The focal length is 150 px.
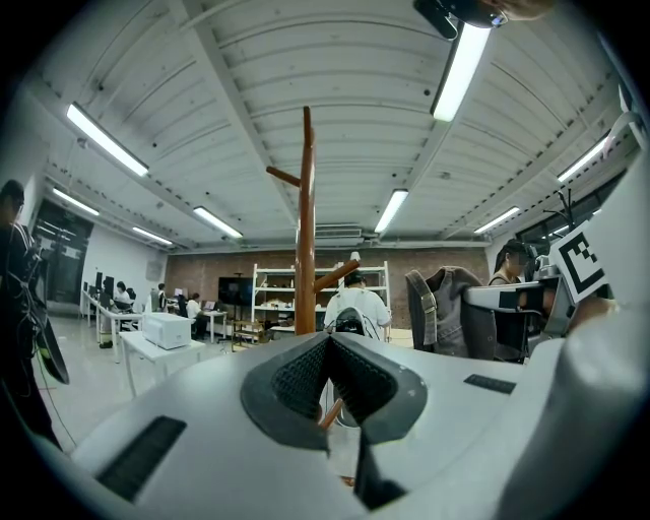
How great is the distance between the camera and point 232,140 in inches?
49.40

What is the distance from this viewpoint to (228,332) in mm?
3427

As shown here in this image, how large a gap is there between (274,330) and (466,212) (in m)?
4.868

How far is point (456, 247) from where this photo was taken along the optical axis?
11.875 feet

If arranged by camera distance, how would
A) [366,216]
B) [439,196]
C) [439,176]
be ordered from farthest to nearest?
[366,216]
[439,196]
[439,176]

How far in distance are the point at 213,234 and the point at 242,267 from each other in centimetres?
114.4

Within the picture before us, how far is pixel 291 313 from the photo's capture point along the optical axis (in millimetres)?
3226

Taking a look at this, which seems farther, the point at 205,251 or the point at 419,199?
the point at 205,251

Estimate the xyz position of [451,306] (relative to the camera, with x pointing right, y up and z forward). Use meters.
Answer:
(0.167, -0.064, 0.168)

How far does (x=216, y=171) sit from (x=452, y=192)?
11.841 ft

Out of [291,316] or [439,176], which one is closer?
[439,176]

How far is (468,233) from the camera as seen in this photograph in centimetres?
329.9

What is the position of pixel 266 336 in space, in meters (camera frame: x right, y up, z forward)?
(-1.306, -1.683, 2.974)

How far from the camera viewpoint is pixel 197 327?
10.275 feet

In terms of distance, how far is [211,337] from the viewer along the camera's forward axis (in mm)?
3038

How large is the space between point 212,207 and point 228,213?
0.323 m

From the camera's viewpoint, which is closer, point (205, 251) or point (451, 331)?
point (451, 331)

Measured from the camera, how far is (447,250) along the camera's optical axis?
362.0cm

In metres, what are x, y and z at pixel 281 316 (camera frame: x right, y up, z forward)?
(-1.005, -1.279, 3.206)

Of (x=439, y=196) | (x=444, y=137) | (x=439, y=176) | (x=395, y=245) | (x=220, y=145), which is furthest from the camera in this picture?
(x=395, y=245)

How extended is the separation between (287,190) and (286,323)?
8.550 ft

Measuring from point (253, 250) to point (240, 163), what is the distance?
103.32 inches

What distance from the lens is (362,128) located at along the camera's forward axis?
124.0cm
